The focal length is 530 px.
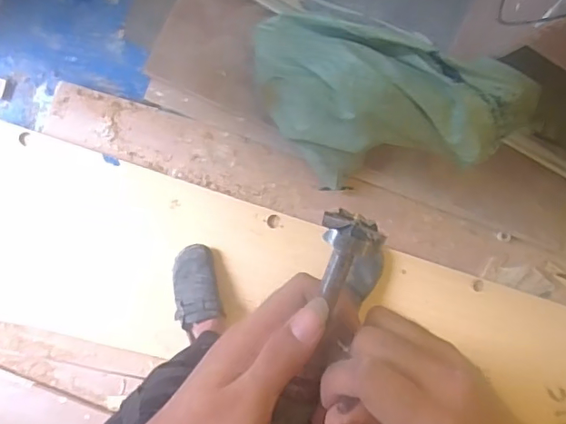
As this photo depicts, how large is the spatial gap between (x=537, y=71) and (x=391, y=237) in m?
0.644

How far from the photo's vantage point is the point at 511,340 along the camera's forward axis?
155.4 centimetres

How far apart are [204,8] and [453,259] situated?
96.4 cm

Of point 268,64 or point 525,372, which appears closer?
point 268,64

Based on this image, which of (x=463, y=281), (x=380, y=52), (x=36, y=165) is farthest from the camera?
(x=463, y=281)

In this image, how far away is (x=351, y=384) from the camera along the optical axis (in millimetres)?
264

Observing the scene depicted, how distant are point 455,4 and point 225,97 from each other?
0.681 m

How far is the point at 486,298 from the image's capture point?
152.3 centimetres

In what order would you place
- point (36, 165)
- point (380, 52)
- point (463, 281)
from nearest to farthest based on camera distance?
point (380, 52), point (36, 165), point (463, 281)

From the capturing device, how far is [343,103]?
112.4 cm

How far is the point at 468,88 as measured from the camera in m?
1.109

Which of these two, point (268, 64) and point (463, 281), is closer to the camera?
point (268, 64)

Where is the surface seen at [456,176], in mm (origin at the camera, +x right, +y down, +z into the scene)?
(479, -98, 1443)

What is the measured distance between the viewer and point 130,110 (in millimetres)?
1348

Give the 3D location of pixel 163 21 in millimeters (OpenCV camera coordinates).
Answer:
(-308, -493, 1407)

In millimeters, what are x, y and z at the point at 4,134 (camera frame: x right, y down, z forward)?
(-651, -182, 1307)

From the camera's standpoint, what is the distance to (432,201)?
1.465m

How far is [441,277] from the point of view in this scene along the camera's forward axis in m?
1.489

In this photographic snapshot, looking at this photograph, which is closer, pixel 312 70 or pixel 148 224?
pixel 312 70

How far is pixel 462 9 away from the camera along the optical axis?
1.443 metres

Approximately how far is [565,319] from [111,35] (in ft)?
4.824

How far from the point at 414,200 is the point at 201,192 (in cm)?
57.7

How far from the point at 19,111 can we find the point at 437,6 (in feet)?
3.698
